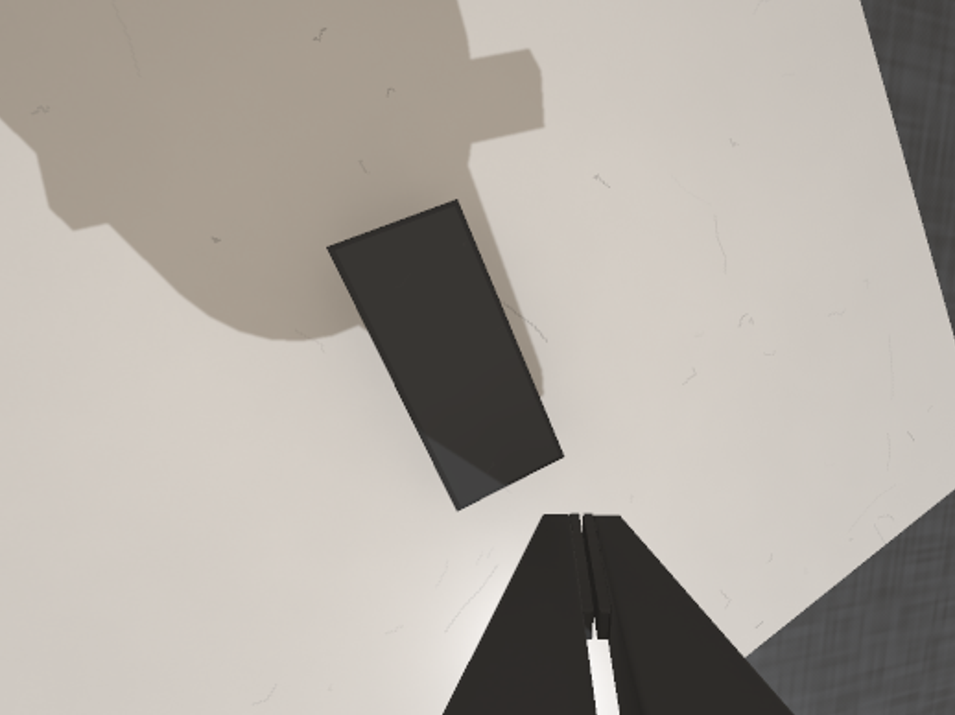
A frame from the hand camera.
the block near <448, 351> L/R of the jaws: left
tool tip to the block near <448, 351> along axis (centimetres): 0.7
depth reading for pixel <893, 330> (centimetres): 15.9
